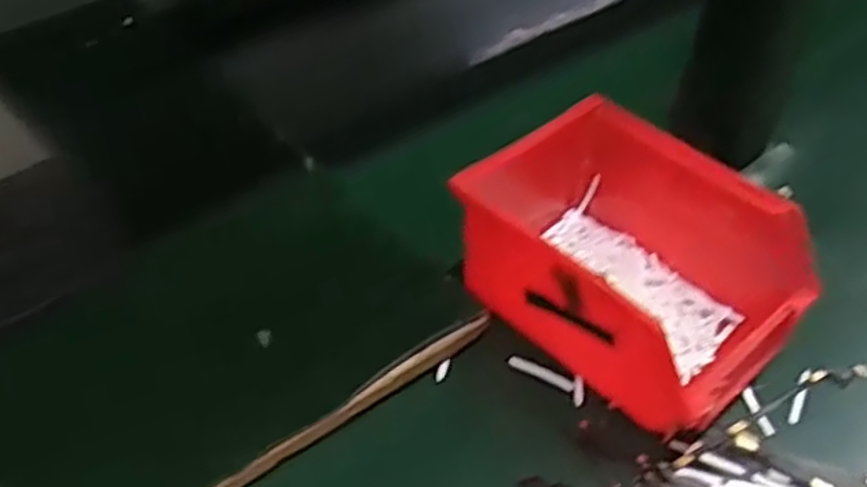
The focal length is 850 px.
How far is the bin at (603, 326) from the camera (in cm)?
40.2
